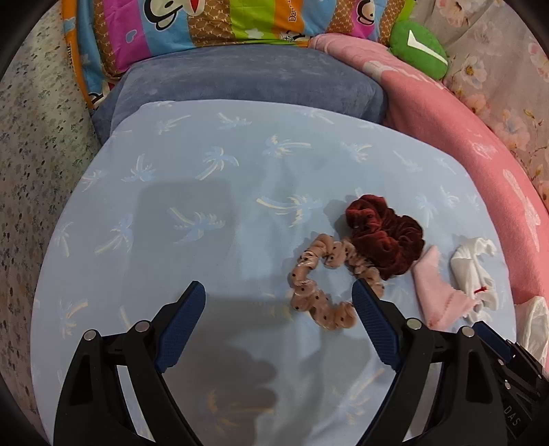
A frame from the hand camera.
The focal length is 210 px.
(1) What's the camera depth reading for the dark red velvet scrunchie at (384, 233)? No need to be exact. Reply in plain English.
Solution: The estimated depth of the dark red velvet scrunchie at (384, 233) from the camera is 15 centimetres.
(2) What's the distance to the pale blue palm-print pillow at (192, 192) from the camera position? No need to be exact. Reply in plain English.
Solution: From where the picture was taken, the pale blue palm-print pillow at (192, 192) is about 18 centimetres away.
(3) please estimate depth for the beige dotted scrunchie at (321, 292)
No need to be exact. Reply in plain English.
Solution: The camera is separated from the beige dotted scrunchie at (321, 292) by 14 centimetres.
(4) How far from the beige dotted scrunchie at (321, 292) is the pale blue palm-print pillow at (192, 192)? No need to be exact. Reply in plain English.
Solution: The distance of the pale blue palm-print pillow at (192, 192) from the beige dotted scrunchie at (321, 292) is about 14 centimetres.
